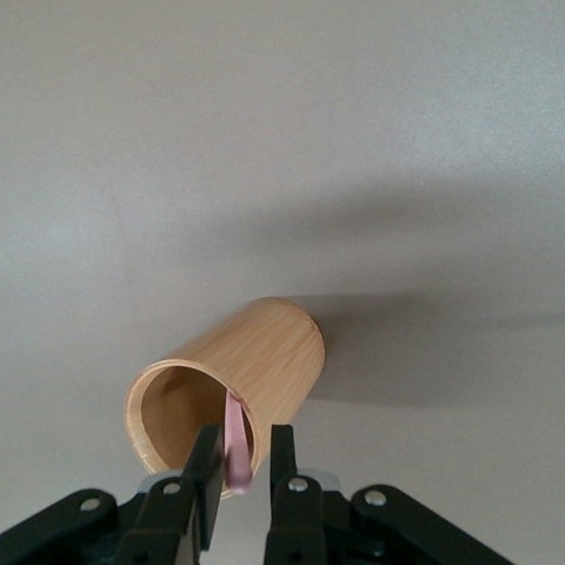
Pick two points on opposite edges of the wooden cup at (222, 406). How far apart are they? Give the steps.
Physical span ≈ 14.1 cm
Edges: (141, 457), (322, 344)
Span in pixels = √((322 − 141)² + (457 − 344)²) = 213 px
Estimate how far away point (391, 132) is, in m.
0.29
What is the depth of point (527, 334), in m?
0.29
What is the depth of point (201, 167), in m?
0.34
